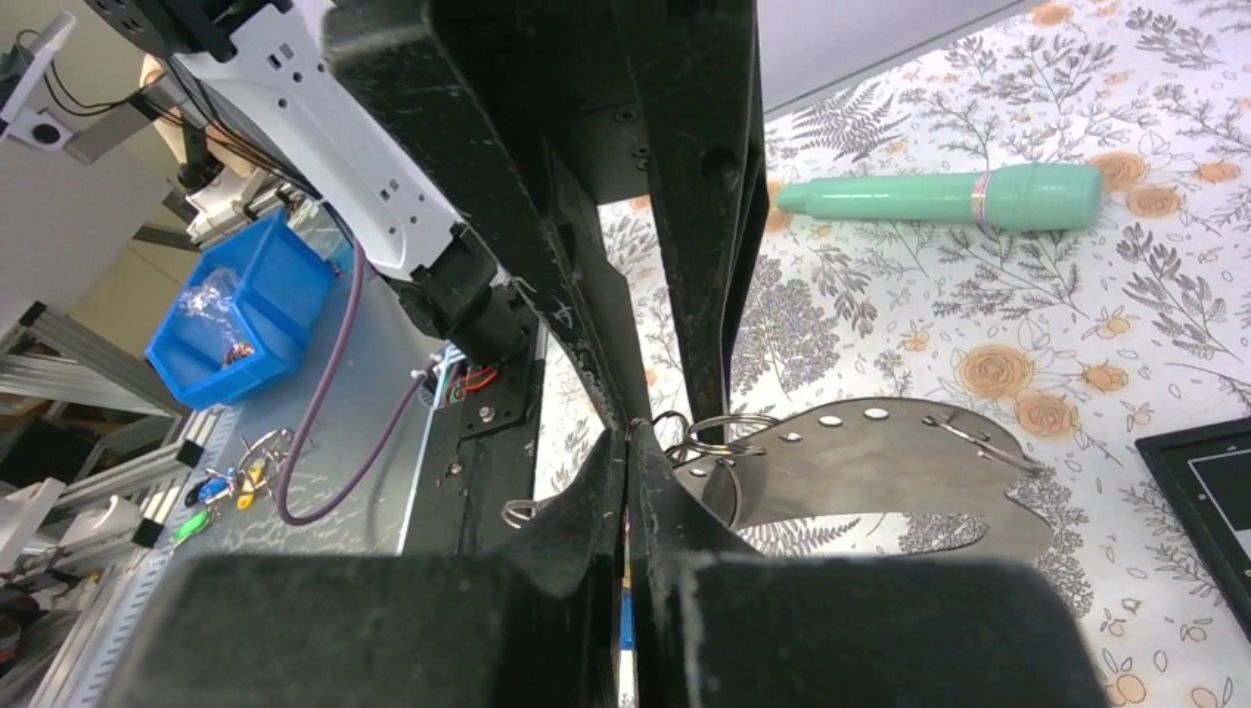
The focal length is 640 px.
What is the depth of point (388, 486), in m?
0.585
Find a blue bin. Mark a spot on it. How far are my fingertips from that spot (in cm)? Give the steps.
Where the fingertips would meet: at (628, 439), depth ≈ 14.9 cm
Blue bin: at (283, 273), depth ≈ 82.9 cm
Forward = object depth - fingertip depth = 82.9 - 14.9 = 68.0 cm
Right of the fingertips ≈ -45.4 cm
Down from the fingertips ≈ -13.3 cm
Distance = sqrt(forward^2 + right^2 + down^2) = sqrt(68.0^2 + (-45.4)^2 + (-13.3)^2) = 82.8 cm
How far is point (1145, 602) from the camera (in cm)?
29.0
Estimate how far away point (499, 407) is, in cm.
57.1
